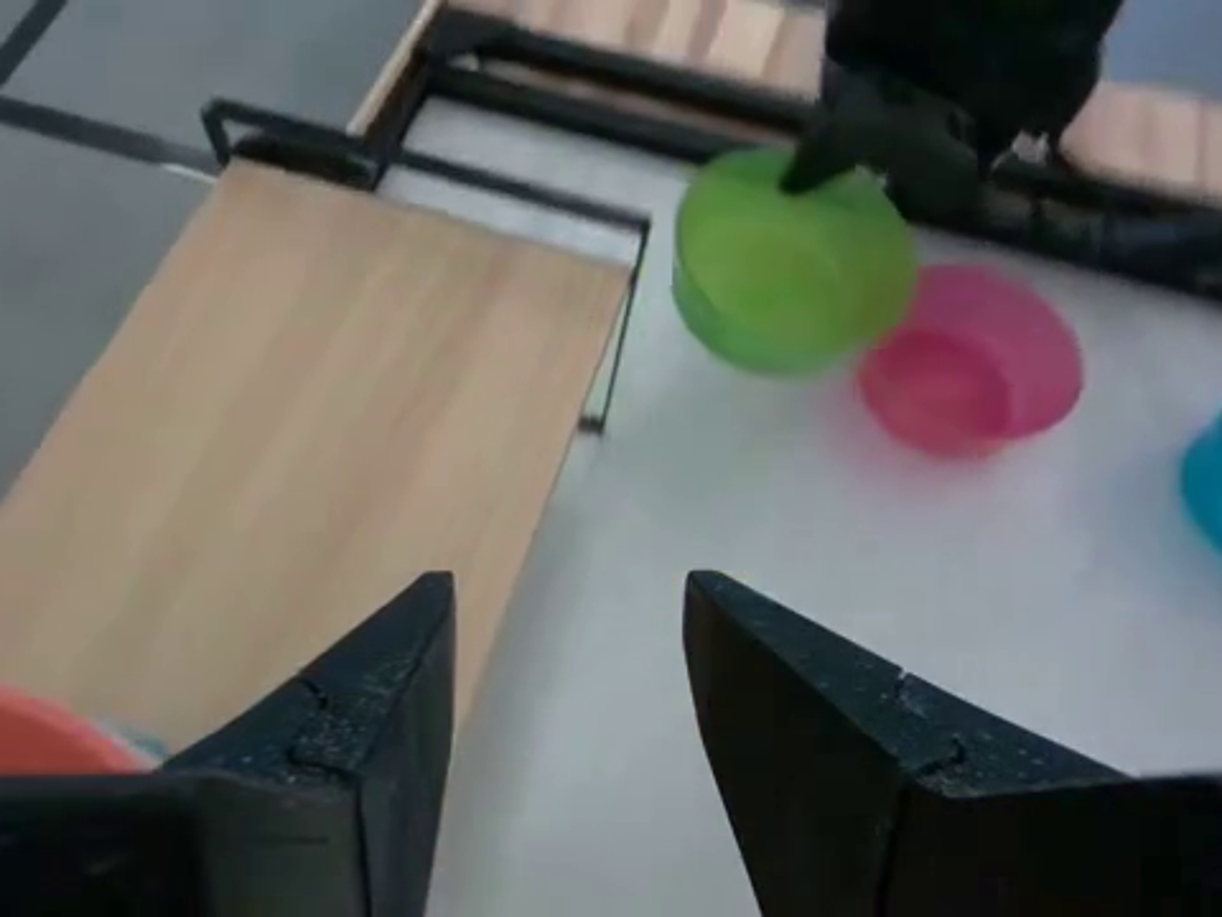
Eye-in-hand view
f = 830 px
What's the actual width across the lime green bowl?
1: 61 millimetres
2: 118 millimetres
2: 118 millimetres

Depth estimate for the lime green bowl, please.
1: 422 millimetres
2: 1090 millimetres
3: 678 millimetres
1: 422 millimetres

